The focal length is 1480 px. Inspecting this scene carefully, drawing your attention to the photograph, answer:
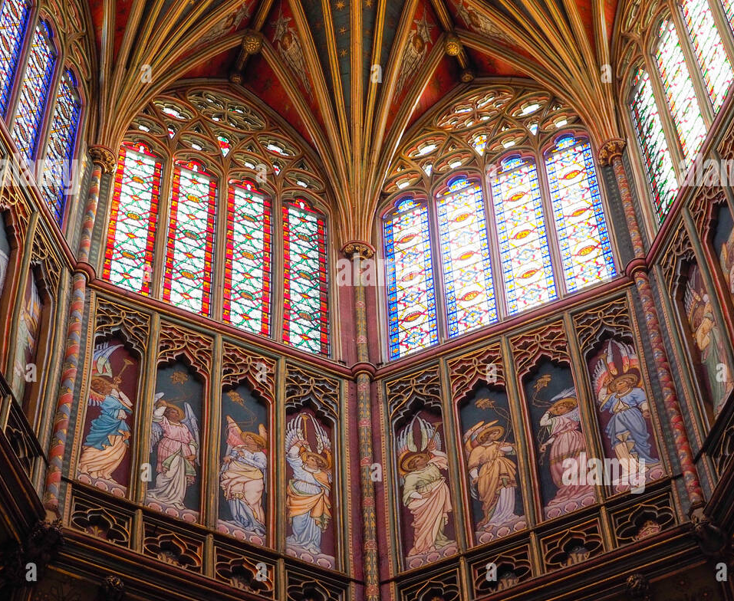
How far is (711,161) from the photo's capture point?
20058mm

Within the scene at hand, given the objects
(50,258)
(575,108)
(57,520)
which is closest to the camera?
(57,520)

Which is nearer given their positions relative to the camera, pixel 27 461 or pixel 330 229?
pixel 27 461

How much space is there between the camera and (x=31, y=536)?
16432 mm

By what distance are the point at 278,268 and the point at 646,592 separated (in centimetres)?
925

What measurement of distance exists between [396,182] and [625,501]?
936 centimetres

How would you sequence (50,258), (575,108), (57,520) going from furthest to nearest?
1. (575,108)
2. (50,258)
3. (57,520)

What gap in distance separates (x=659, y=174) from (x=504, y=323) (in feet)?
10.8

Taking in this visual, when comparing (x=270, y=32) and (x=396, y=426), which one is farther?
(x=270, y=32)

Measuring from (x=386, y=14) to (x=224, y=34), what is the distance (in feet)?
9.75

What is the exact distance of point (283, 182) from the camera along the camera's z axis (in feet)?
84.7

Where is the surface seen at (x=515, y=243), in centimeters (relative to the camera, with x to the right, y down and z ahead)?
(238, -91, 2357)

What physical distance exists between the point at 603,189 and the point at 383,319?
4056 mm

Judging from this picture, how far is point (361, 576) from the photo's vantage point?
19.2 meters

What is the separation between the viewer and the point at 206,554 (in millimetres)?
18213

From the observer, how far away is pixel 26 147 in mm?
20752

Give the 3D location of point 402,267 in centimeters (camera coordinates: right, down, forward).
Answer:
(59, -55, 2447)

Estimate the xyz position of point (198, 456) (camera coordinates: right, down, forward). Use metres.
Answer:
(-2.25, 2.08, 19.66)

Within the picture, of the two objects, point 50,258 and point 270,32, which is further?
point 270,32

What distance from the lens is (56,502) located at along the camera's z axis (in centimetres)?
1728

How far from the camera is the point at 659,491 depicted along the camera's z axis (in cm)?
1826

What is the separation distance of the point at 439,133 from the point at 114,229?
22.3 feet

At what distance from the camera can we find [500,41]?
2672 centimetres
